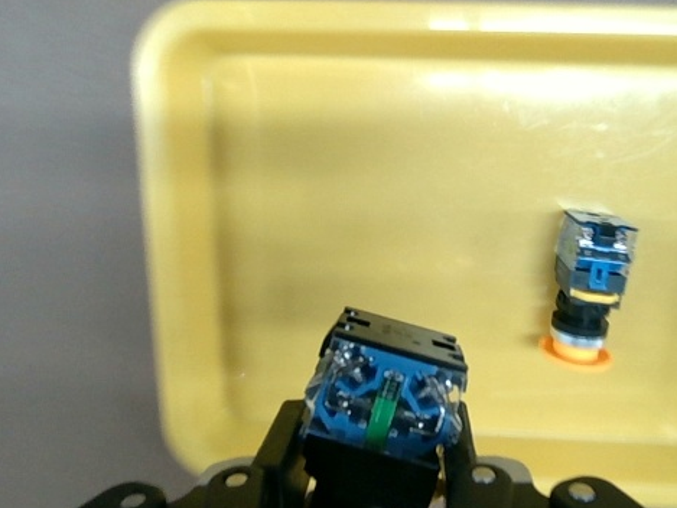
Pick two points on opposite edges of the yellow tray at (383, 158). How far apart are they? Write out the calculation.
True size ≈ 24.3 cm
Opposite edges: (477, 441), (487, 4)
Size in pixels = sqrt((487 - 477)^2 + (441 - 4)^2) = 437 px
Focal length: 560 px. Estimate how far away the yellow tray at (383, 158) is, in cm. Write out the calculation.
Distance from the camera = focal length * true size / size in pixels = 560 * 24.3 / 437 = 31.1 cm
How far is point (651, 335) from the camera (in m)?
0.314
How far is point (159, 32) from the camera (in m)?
0.263
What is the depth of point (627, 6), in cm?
27.4
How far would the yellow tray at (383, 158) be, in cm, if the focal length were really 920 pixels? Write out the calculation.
Distance from the camera = focal length * true size / size in pixels = 920 * 24.3 / 437 = 51.2 cm
